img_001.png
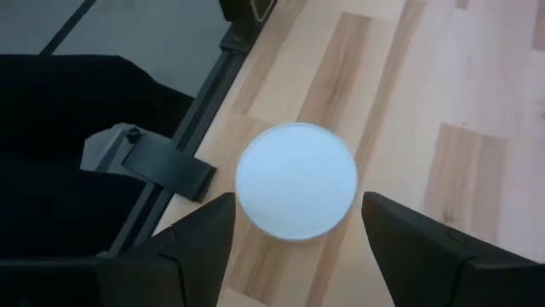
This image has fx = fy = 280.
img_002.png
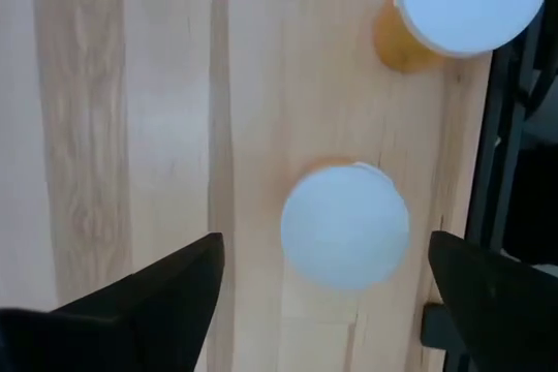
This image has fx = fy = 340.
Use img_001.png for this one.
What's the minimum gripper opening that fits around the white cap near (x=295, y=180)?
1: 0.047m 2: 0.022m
1
